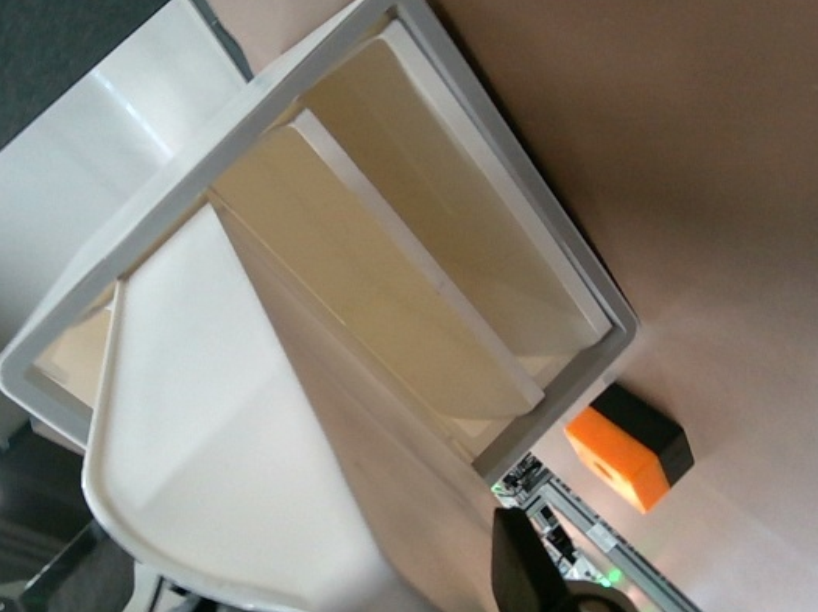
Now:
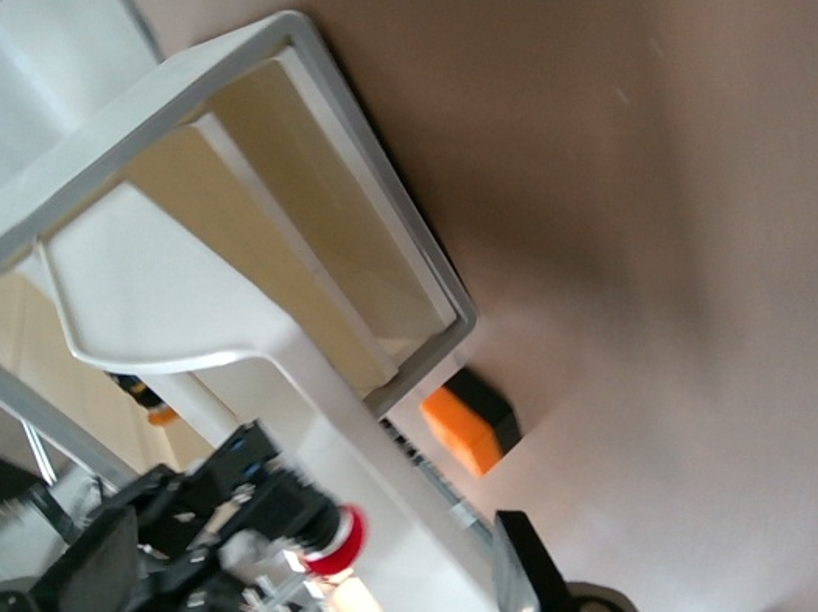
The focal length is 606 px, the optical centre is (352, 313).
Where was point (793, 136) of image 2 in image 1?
out of view
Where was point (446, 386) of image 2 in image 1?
[596, 408]
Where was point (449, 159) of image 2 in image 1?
[606, 130]
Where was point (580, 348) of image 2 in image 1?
[802, 359]
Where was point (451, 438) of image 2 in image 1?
[605, 467]
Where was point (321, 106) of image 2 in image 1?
[436, 88]
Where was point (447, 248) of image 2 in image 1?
[598, 244]
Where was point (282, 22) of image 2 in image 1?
out of view
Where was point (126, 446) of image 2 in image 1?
hidden
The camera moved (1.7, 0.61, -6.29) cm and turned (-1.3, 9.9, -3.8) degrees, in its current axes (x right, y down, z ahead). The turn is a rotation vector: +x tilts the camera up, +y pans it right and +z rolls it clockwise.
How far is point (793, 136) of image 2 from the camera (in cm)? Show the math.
In image 1: out of view, so can't triangulate
Depth ≈ 17.6 cm
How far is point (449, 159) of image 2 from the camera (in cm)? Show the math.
In image 1: (606, 130)
Lens distortion: small
With the camera's turn undone = (606, 130) rotated by (1.3, -9.9, 3.8) degrees = (503, 139)
Parallax in x = 503 - 449 = 54 px
Pixels from centre = 503 - 352 = 151 px
Depth = (focal length · move right - pixels from centre · move ahead) / parallax = (606 · 1.7 - 151 · (-6.29)) / 54 = (1030.2 - (-949.79)) / 54 = 1979.99 / 54 = 36.7 cm
